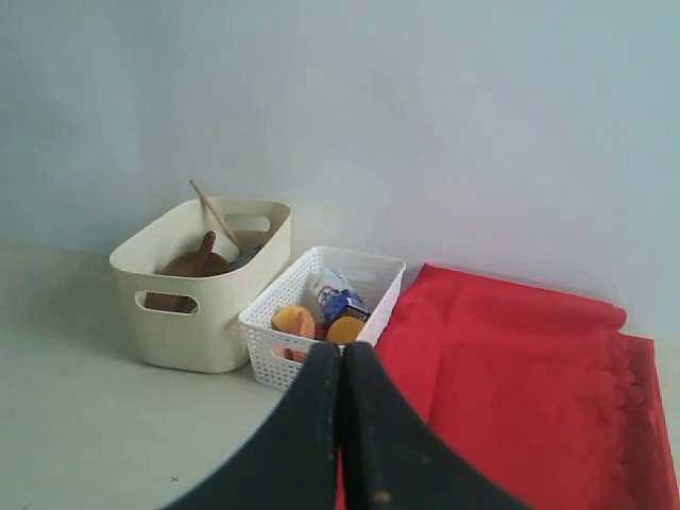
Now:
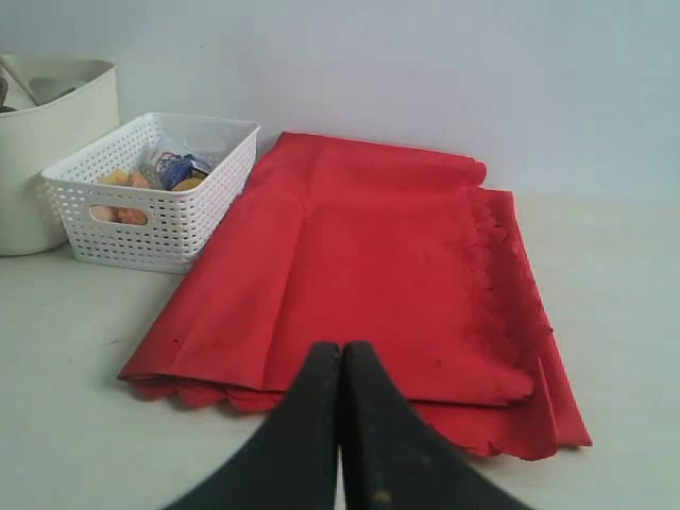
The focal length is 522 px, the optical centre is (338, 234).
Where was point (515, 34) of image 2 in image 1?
[657, 197]
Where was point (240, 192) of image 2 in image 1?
[386, 326]
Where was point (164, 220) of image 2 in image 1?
hidden
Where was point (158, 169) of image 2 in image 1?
[320, 300]
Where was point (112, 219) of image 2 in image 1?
[286, 357]
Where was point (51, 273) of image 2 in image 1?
[238, 395]
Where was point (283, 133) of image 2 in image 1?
[425, 265]
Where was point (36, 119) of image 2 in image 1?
[238, 277]
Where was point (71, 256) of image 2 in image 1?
[252, 378]
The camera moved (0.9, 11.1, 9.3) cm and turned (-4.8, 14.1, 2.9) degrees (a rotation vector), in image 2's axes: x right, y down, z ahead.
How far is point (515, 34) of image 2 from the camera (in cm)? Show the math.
Match in image 1: (657, 197)
Lens distortion: small
Without the rotation = (657, 197) rotated by (4.8, -14.1, -2.9) degrees = (500, 147)
Shift in y = 147 − 34 = 113 px
Pixels from centre = 147 − 234 = -87 px
Depth = (focal length × move down − pixels from centre × move ahead) / shift = (522 × 11.1 − (-87) × 9.3) / 113 = (5794.2 − (-809.1)) / 113 = 6603.3 / 113 = 58.4 cm
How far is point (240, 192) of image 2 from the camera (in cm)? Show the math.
Match in image 1: (386, 326)
Lens distortion: small
Without the rotation = (386, 326) rotated by (4.8, -14.1, -2.9) degrees = (260, 282)
Shift in y = 282 − 192 = 90 px
Pixels from centre = 282 − 234 = 48 px
Depth = (focal length × move down − pixels from centre × move ahead) / shift = (522 × 11.1 − 48 × 9.3) / 90 = (5794.2 − 446.4) / 90 = 5347.8 / 90 = 59.4 cm
